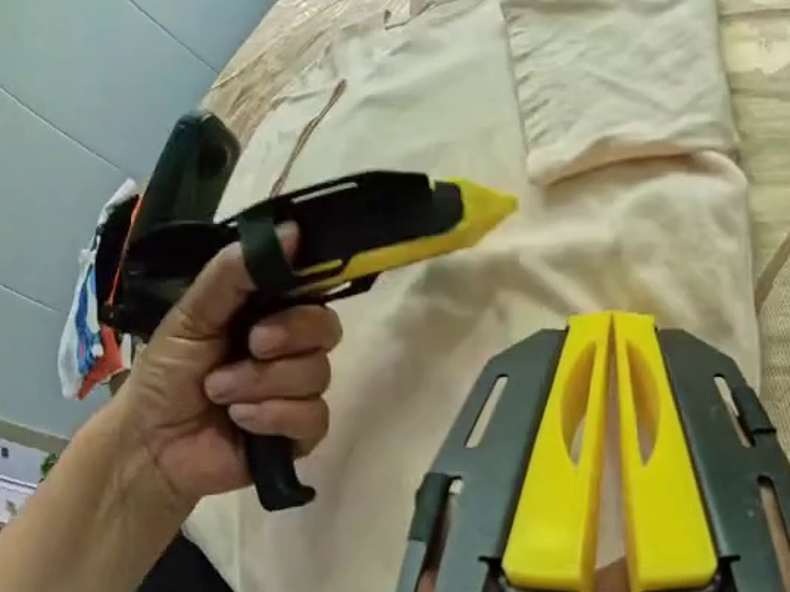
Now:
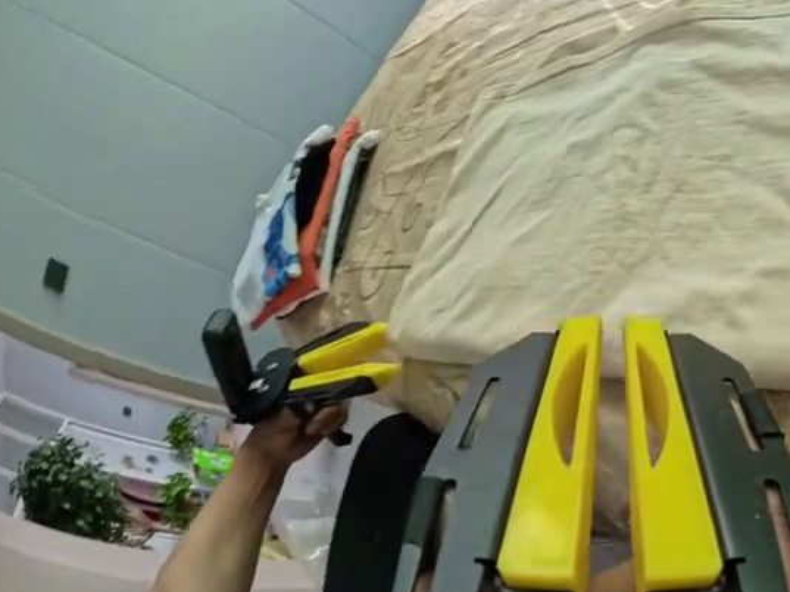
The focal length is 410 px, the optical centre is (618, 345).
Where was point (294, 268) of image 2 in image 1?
[97, 348]
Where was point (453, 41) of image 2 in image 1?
[253, 81]
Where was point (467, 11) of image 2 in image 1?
[277, 41]
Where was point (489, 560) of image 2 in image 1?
on the gripper
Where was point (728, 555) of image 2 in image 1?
on the gripper
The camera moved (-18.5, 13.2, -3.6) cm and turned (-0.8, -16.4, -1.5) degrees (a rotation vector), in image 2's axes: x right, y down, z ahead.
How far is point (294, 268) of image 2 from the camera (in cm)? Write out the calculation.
Match in image 1: (97, 348)
Lens distortion: too large to triangulate
Estimated depth ≈ 65.3 cm
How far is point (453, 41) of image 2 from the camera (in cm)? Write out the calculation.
Match in image 1: (253, 81)
Lens distortion: too large to triangulate
Estimated depth ≈ 77.6 cm
